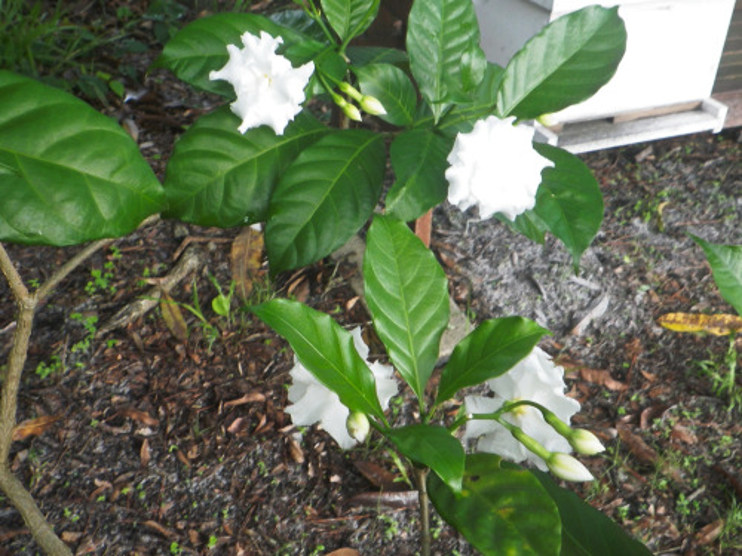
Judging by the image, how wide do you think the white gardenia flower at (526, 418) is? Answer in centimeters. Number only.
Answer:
7.4
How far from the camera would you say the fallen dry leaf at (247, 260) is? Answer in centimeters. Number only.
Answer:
132.1
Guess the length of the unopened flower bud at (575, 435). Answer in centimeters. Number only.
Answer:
4.8
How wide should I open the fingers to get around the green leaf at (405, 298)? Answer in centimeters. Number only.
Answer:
5.7
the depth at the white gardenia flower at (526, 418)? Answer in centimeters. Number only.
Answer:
79.9
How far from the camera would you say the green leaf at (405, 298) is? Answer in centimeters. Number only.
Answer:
82.5
